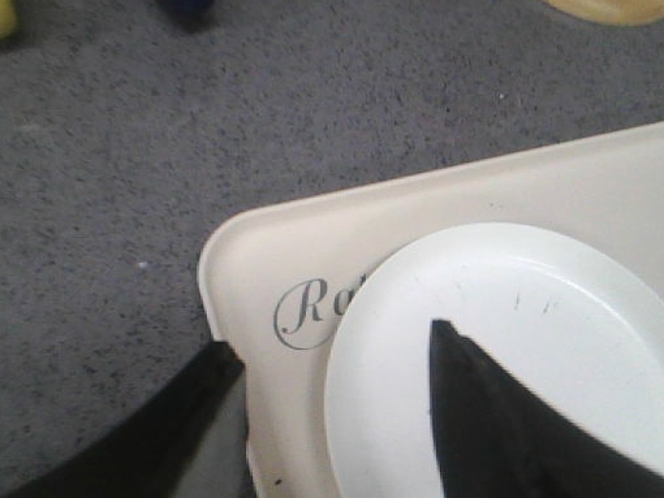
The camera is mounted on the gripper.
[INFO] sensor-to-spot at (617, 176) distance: 0.361 m
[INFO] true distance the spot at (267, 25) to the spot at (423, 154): 0.120 m
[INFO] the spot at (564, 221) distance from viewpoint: 0.341 m
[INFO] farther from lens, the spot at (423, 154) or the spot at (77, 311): The spot at (423, 154)
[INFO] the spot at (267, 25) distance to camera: 0.371 m
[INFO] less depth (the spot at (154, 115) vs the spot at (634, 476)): The spot at (634, 476)
